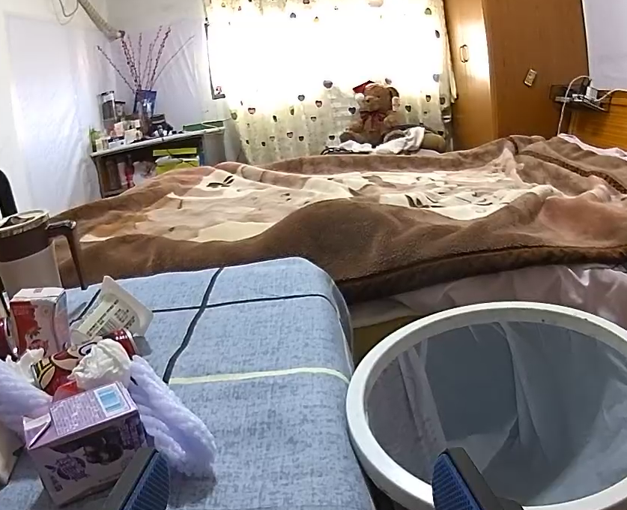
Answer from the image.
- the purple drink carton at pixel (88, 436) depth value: 22 centimetres
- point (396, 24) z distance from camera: 259 centimetres
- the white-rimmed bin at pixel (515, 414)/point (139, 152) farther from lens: point (139, 152)
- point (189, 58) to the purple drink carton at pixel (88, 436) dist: 295 centimetres
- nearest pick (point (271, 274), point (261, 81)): point (271, 274)
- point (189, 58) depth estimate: 273 centimetres
